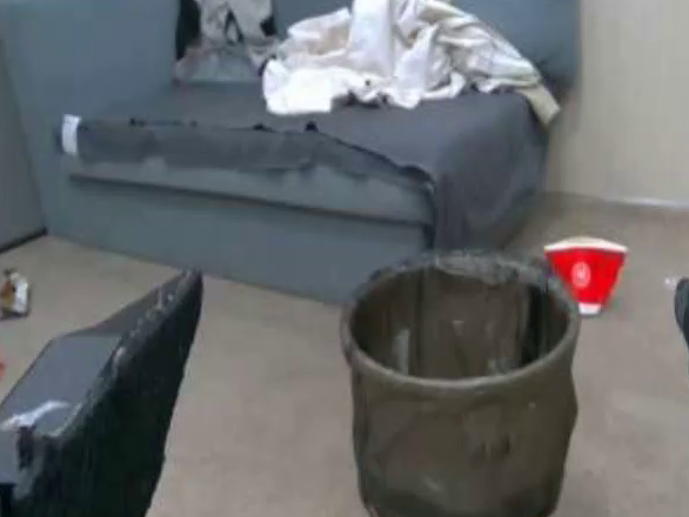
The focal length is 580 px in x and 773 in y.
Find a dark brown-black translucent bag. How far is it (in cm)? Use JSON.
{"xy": [462, 422], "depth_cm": 50.6}
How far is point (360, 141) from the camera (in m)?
1.096
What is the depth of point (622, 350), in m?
1.019
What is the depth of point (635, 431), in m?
0.849
